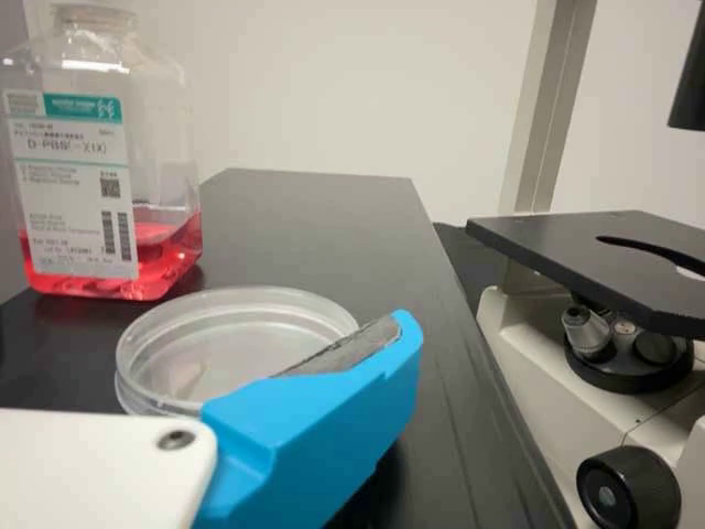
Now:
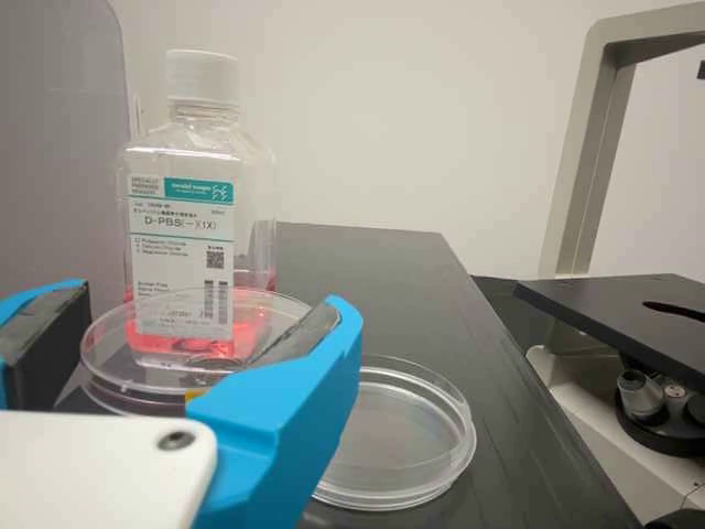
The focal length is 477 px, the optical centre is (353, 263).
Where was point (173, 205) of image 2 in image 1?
[56, 125]
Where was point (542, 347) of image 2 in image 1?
[495, 288]
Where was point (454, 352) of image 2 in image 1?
[389, 289]
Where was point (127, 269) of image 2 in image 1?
[16, 200]
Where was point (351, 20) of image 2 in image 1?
out of view
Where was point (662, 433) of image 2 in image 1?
[608, 370]
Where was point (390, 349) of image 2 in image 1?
[321, 288]
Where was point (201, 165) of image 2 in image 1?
[82, 78]
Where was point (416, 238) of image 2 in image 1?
[383, 183]
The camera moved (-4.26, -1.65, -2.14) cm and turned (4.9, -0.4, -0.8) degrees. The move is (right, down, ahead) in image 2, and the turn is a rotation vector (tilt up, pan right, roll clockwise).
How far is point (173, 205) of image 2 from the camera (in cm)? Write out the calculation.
Match in image 1: (56, 125)
Lens distortion: small
Corrected for the turn = (56, 125) rotated by (-4.9, 0.4, 0.8) degrees = (68, 165)
Shift in x = 68 - 173 = -105 px
Pixels from centre = 68 - 353 = -285 px
Depth = (focal length * move right - pixels from centre * move ahead) / shift = (477 * (-4.26) - (-285) * (-2.14)) / (-105) = (-2032.02 - 609.9) / (-105) = -2641.92 / (-105) = 25.2 cm
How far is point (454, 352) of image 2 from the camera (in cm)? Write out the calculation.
Match in image 1: (389, 289)
Lens distortion: small
Corrected for the turn = (389, 289) rotated by (-4.9, 0.4, 0.8) degrees = (392, 331)
Shift in x = 392 - 454 = -62 px
Pixels from centre = 392 - 353 = 39 px
Depth = (focal length * move right - pixels from centre * move ahead) / shift = (477 * (-4.26) - 39 * (-2.14)) / (-62) = (-2032.02 - (-83.46)) / (-62) = -1948.56 / (-62) = 31.4 cm
